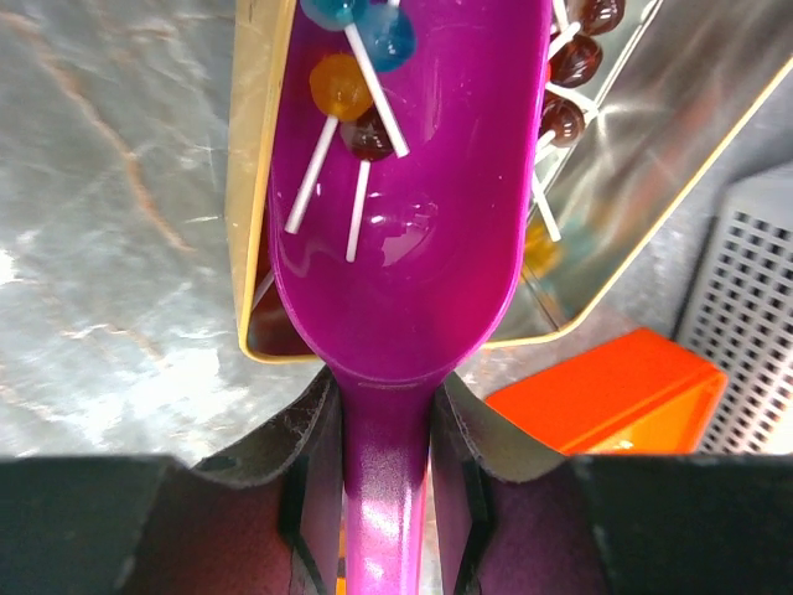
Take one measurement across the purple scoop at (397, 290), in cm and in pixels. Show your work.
True span ≈ 5.8 cm
Edge pixels: (275, 275), (506, 304)
Span in pixels = √((506 − 275)² + (304 − 275)²) = 233 px
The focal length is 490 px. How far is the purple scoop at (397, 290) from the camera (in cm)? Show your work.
Distance = focal length × true span ÷ span in pixels = 490 × 5.8 ÷ 233 = 12.2 cm
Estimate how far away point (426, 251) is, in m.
0.130
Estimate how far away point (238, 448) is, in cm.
8.1
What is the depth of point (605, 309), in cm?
31.8
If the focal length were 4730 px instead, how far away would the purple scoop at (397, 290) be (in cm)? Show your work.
Distance = focal length × true span ÷ span in pixels = 4730 × 5.8 ÷ 233 = 117.7 cm
